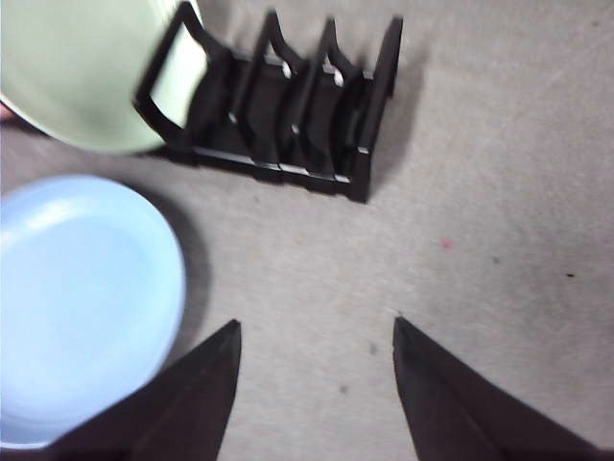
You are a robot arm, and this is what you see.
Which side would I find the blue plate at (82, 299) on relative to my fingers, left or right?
left
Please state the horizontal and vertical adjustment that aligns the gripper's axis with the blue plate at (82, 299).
left by 7.1 inches, then down by 3.9 inches
